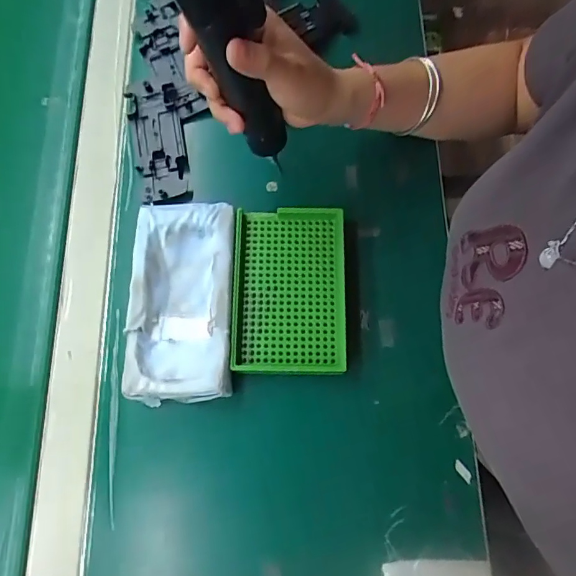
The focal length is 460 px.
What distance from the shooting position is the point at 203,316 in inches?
14.77

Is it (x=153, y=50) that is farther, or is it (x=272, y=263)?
(x=153, y=50)

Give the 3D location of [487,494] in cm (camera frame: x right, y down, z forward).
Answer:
(16.0, 16.6, 36.9)

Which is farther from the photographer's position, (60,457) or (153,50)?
(153,50)

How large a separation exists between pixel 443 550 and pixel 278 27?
1.275 feet

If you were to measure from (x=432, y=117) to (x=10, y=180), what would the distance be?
0.47m

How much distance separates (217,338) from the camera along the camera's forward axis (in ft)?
1.18

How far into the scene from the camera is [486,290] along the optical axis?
29.3cm

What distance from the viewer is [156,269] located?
0.38 m

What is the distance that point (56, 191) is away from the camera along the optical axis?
430mm

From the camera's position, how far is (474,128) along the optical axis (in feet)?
1.38

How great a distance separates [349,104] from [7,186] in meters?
0.43

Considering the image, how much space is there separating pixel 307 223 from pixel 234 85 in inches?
5.17

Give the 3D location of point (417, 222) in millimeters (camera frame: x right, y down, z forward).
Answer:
(112, -57, 399)

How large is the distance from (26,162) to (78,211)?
156 mm

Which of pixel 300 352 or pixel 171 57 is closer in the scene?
pixel 300 352

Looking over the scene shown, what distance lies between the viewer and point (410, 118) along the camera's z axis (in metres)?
0.39

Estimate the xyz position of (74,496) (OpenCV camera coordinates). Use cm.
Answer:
(-16.8, 16.5, 36.3)

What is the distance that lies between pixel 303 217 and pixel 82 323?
0.698ft

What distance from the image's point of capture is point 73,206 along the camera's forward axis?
0.42 meters

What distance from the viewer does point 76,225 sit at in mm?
416
